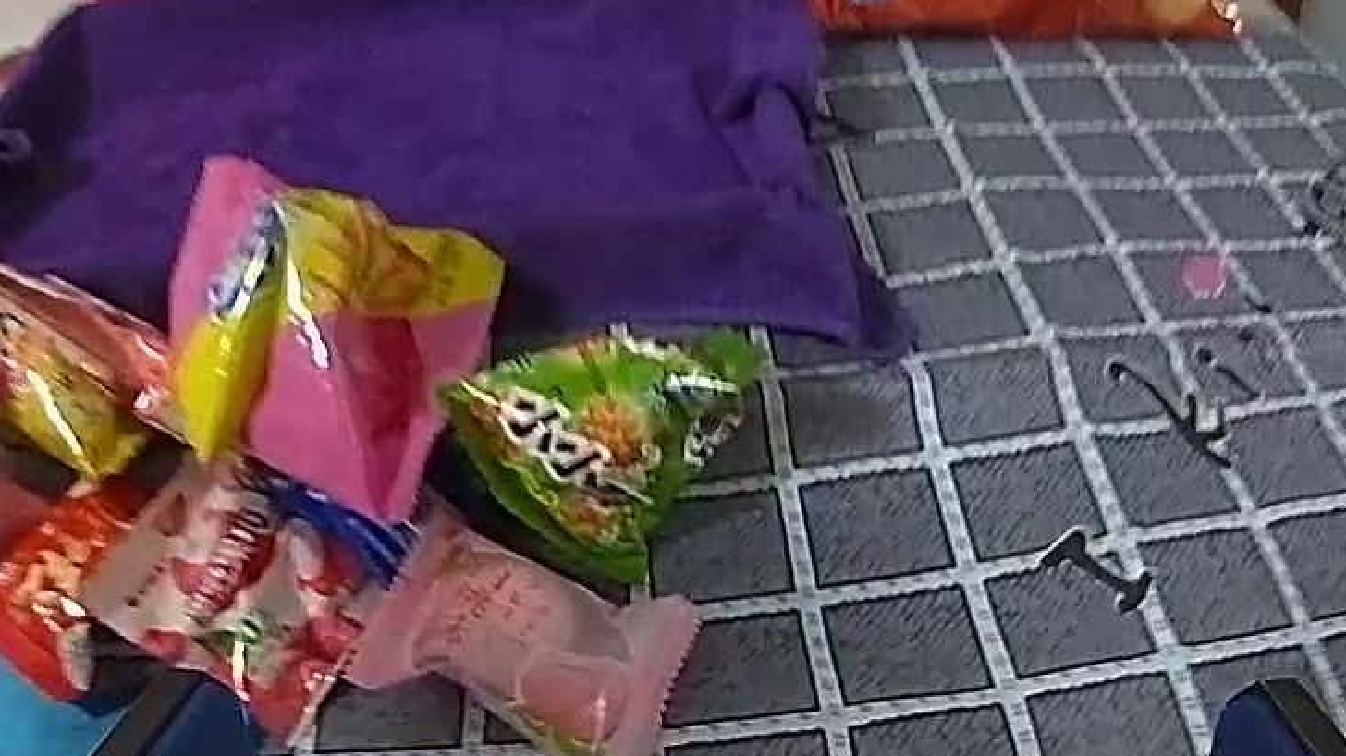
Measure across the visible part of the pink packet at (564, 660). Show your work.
Actual size ≈ 7.2 cm
Edges: (395, 584), (664, 706)
Size in the image = √((664 - 395)² + (706 - 584)²) = 295 px
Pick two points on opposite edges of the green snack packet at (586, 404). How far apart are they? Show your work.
Actual size ≈ 5.4 cm
Edges: (512, 360), (698, 471)
Size in the image = √((698 - 512)² + (471 - 360)²) = 217 px
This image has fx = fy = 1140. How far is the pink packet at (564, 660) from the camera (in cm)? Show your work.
Distance = focal length × actual size / size in the image = 1140 × 7.2 / 295 = 27.8 cm
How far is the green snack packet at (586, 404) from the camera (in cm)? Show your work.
Distance = focal length × actual size / size in the image = 1140 × 5.4 / 217 = 28.4 cm
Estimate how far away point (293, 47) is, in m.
0.480
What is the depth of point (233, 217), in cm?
30.7
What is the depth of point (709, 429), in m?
0.283
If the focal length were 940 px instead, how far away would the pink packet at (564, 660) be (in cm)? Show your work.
Distance = focal length × actual size / size in the image = 940 × 7.2 / 295 = 22.9 cm
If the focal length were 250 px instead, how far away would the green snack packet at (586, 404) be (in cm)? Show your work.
Distance = focal length × actual size / size in the image = 250 × 5.4 / 217 = 6.2 cm
